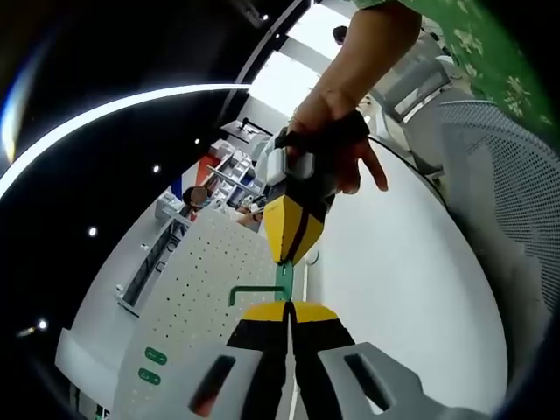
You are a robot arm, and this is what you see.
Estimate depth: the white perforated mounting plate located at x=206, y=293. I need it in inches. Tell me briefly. 14.0 inches, roughly.
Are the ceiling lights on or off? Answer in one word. On
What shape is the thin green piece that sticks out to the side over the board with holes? It is a thin bar bent at a right angle, like an L.
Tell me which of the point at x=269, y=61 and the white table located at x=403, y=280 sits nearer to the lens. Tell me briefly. The white table located at x=403, y=280 is nearer.
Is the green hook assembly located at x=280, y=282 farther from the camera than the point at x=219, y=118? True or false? false
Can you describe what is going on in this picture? A wide fisheye view shows a person in patterned clothing reaching in from the top with a yellow-tipped device in hand. Below it are a green hook-like piece, a white board full of holes and the yellow-tipped jaws of a gripper. The room around them has a dark ceiling with bright lights, and there are chairs on the right.
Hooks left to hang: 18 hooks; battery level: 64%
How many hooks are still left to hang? 18 hooks
